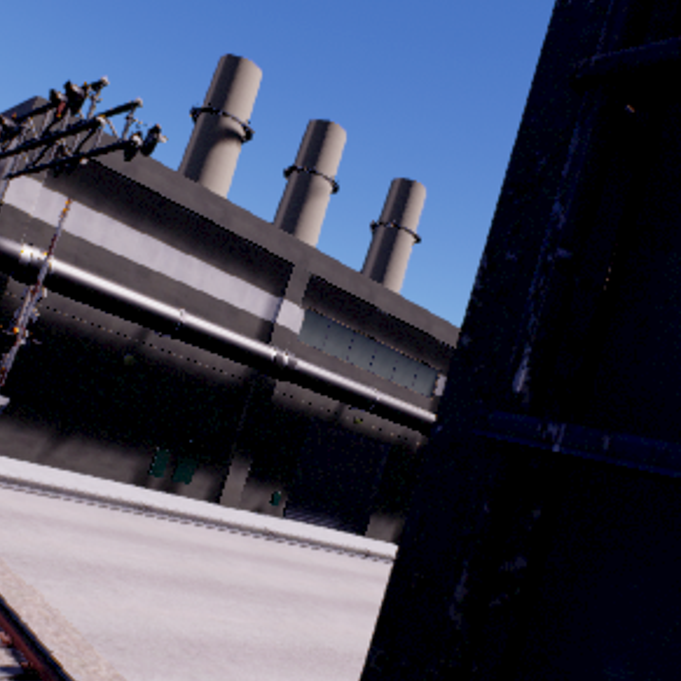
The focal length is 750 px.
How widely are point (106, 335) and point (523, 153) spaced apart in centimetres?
2536

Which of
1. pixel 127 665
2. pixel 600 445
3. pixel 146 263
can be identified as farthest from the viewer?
pixel 146 263

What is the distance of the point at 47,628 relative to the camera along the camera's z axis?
30.2 ft

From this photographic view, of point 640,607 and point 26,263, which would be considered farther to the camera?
point 26,263

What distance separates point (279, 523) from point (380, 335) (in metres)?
9.74

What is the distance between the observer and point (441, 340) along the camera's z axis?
36.2 meters

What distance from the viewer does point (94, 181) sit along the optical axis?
24.7 m

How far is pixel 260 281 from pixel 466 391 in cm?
2840

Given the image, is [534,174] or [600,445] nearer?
[600,445]

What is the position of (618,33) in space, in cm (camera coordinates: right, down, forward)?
(38, -42, 107)

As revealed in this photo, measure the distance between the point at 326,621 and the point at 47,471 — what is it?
1199 cm

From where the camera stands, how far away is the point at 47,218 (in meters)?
23.7

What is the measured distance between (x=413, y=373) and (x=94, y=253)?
1647cm

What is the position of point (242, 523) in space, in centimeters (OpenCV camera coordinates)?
(-341, 627, 2507)

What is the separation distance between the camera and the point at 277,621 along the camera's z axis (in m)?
13.9

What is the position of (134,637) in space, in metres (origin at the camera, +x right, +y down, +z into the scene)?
(-2.93, 4.22, 10.28)

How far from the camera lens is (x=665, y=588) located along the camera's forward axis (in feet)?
3.12

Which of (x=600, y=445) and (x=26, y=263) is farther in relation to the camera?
(x=26, y=263)

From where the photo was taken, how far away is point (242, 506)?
96.9ft

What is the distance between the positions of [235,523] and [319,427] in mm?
8427

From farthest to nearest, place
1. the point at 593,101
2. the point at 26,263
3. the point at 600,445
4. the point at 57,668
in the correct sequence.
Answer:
the point at 26,263 → the point at 57,668 → the point at 593,101 → the point at 600,445

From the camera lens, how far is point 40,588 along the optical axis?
1123cm

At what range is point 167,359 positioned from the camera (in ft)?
88.2
